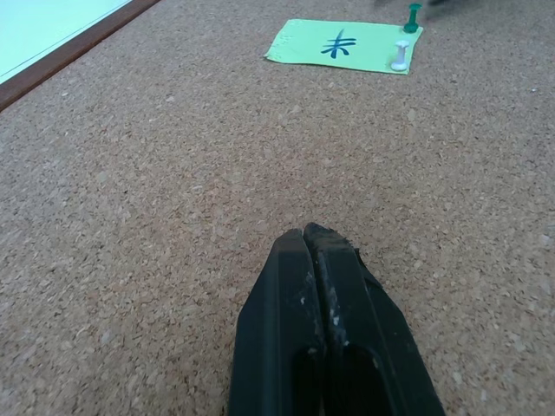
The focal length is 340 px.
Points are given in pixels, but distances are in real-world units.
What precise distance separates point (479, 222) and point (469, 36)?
5.12 inches

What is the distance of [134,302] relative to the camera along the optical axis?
101 millimetres

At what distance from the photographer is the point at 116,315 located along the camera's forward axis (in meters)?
0.099

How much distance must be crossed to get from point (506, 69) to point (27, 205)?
0.713 feet

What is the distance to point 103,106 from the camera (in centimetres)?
16.5

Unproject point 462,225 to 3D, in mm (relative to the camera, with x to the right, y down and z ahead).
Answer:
(60, 5, 110)

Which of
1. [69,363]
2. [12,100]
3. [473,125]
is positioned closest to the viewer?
[69,363]

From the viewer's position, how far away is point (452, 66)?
168 mm

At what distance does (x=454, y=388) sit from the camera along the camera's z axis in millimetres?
82

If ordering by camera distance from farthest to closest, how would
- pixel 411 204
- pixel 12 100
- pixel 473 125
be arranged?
pixel 12 100 > pixel 473 125 > pixel 411 204

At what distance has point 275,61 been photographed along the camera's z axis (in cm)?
18.1

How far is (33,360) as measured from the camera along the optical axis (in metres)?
0.093

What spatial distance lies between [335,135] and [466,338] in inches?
3.39

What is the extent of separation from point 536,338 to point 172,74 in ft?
0.609

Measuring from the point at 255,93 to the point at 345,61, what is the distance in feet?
0.170

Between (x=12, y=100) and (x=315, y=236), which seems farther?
(x=12, y=100)

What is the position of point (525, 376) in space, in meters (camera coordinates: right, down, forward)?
(0.061, 0.041, 0.083)

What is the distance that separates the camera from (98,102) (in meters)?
0.167

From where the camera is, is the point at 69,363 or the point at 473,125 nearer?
the point at 69,363

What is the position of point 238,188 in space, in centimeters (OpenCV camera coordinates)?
(-1.4, -0.8, 12.6)

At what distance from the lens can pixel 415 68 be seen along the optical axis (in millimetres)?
168

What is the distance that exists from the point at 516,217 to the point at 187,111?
0.137 m

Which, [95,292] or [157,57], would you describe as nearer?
[95,292]
